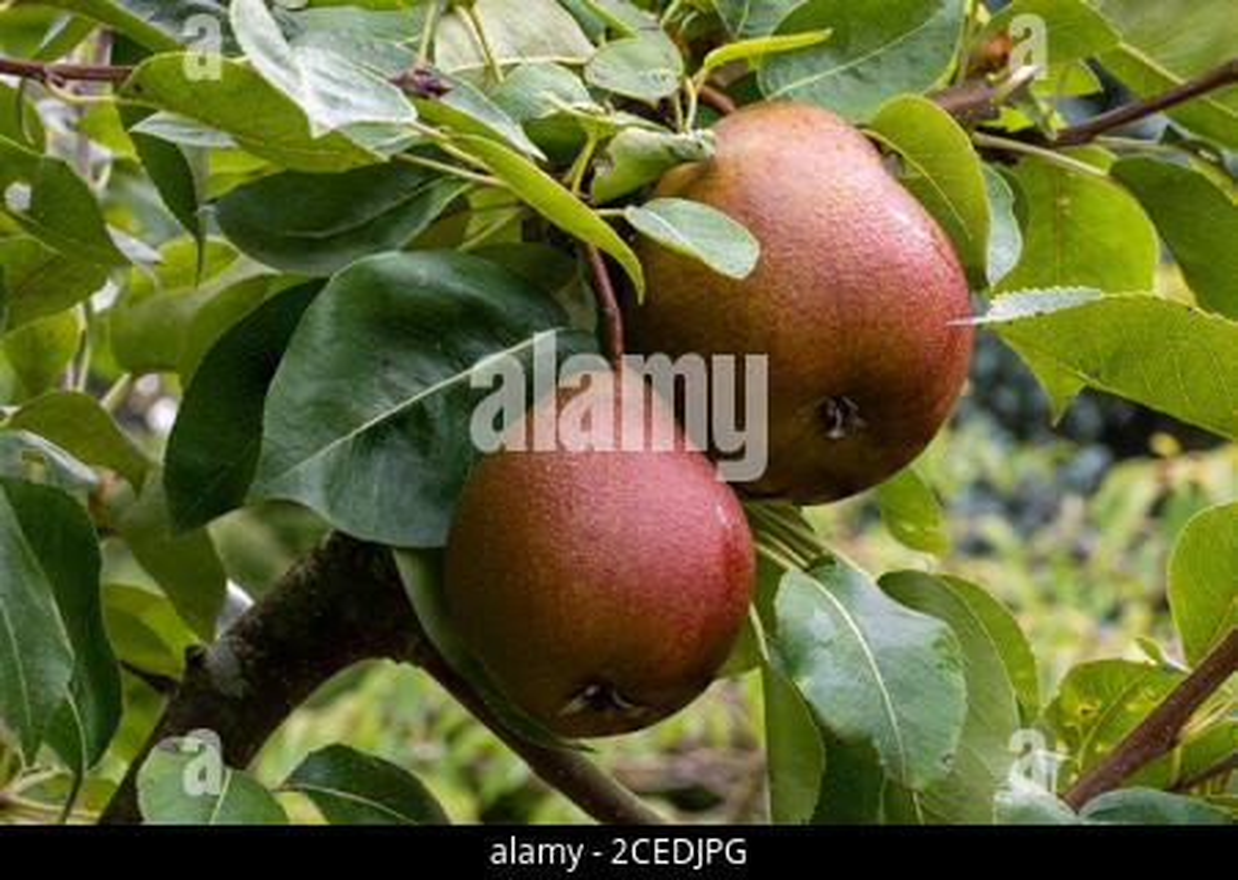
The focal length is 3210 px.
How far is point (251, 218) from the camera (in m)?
0.670
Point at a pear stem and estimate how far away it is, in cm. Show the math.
Location: (606, 309)
Edge pixels: (592, 246), (617, 369)
Apparent size = √((617 - 592)² + (369 - 246)²) = 126 px
Actual size ≈ 2.6 cm
Depth = focal length × actual size / apparent size = 3210 × 2.6 / 126 = 66.2 cm
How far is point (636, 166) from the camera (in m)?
0.649
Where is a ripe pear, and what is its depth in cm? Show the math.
Location: (818, 298)
Edge pixels: (746, 108), (887, 477)
Apparent size = √((887 - 746)² + (477 - 108)²) = 395 px
Actual size ≈ 7.9 cm
Depth = focal length × actual size / apparent size = 3210 × 7.9 / 395 = 64.2 cm
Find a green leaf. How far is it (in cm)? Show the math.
Location: (392, 391)
Edge pixels: (315, 510), (477, 259)
Apparent size = √((477 - 315)² + (510 - 259)²) = 299 px
Actual size ≈ 6.0 cm
Depth = focal length × actual size / apparent size = 3210 × 6.0 / 299 = 64.4 cm
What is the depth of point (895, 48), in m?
0.702
